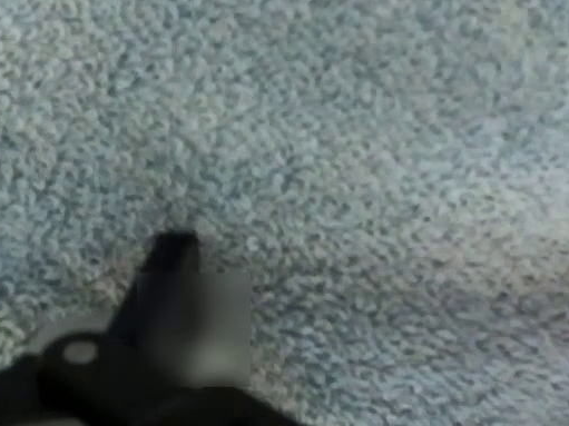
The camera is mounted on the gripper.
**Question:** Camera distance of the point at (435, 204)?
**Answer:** Roughly 15.6 centimeters from the viewpoint.

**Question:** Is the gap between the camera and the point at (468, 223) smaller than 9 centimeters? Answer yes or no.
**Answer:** no

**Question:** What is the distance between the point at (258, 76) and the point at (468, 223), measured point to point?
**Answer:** About 4.9 centimeters apart.

